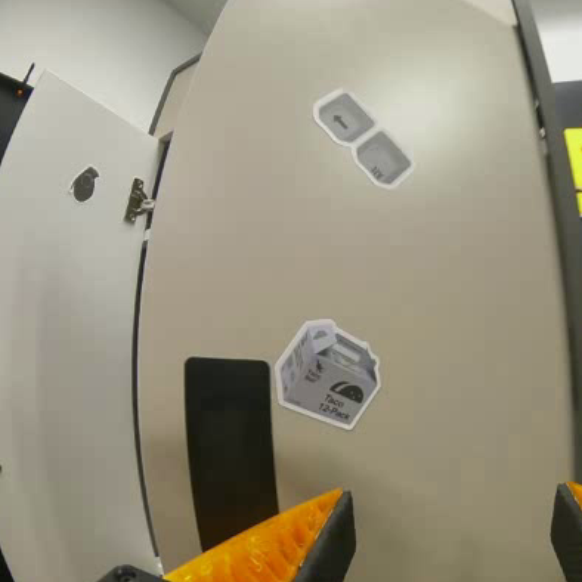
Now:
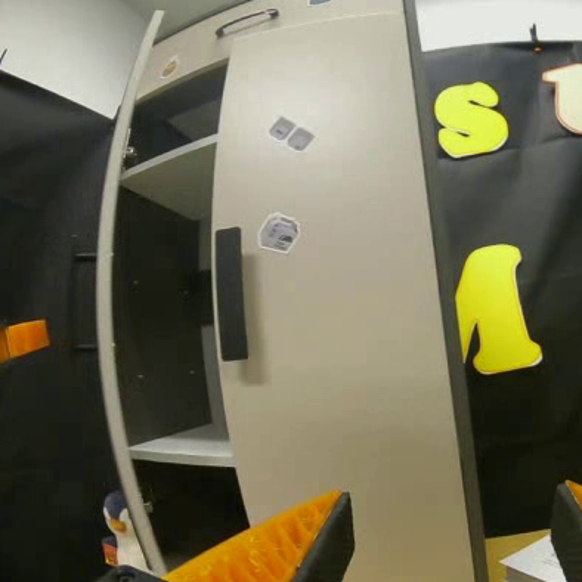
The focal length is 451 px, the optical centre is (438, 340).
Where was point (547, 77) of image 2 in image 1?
out of view
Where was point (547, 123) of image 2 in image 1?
out of view
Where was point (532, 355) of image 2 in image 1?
out of view
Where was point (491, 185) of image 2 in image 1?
out of view
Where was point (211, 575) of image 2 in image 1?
on the gripper
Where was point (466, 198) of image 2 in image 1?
out of view
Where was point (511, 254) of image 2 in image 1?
out of view
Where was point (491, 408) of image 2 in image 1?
out of view
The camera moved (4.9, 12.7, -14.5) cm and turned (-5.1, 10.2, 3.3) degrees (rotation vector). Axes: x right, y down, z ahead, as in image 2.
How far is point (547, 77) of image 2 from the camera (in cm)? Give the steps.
Match in image 1: out of view, so can't triangulate
Estimated depth ≈ 91.0 cm
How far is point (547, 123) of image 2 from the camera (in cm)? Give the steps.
Match in image 1: out of view, so can't triangulate
Estimated depth ≈ 91.3 cm
